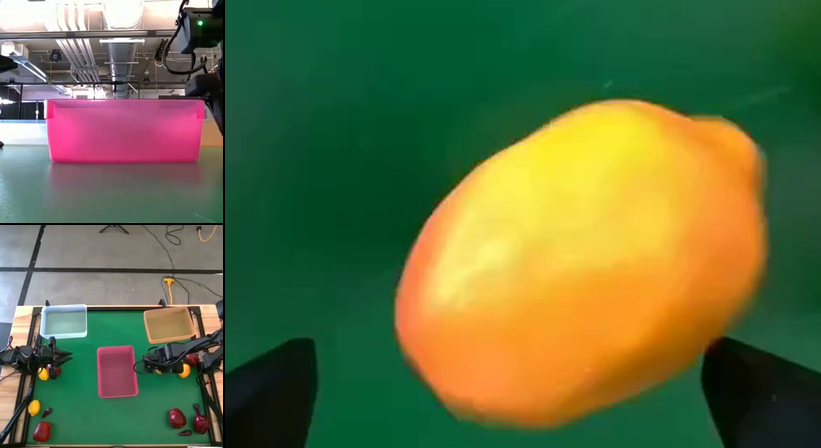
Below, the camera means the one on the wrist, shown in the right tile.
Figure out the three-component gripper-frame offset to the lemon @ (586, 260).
right: 0.8 cm / up: 2.7 cm / back: 1.1 cm
